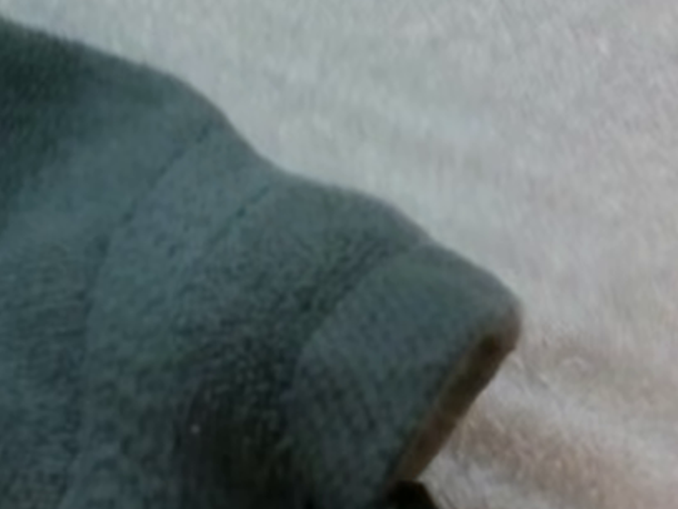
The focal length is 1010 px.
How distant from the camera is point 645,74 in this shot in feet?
1.263

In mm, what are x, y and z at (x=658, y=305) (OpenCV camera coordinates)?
(112, 18, 363)

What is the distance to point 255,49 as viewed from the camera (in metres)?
0.358

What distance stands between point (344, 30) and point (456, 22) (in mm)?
42

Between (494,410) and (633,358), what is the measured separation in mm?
54

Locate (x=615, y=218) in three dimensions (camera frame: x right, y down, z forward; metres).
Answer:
(0.099, -0.013, 0.368)

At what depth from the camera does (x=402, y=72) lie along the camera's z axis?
367mm

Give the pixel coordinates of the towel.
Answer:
[80, 315]

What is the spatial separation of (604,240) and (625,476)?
81mm

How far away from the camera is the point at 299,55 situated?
0.361 meters

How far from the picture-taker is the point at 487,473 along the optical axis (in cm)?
33.8

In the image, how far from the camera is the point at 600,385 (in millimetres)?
352

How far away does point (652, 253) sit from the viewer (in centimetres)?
36.7

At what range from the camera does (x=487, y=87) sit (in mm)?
371

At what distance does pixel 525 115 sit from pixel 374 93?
56 millimetres
